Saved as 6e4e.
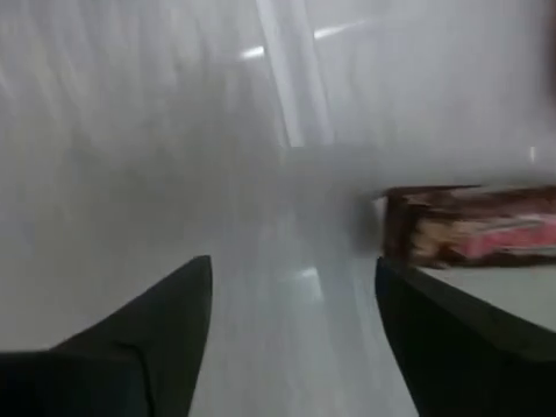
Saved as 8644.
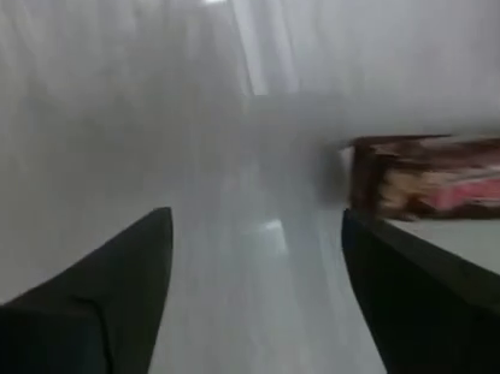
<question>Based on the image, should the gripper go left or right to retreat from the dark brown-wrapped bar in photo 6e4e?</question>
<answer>Left.</answer>
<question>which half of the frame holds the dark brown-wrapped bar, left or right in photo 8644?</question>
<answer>Right.</answer>
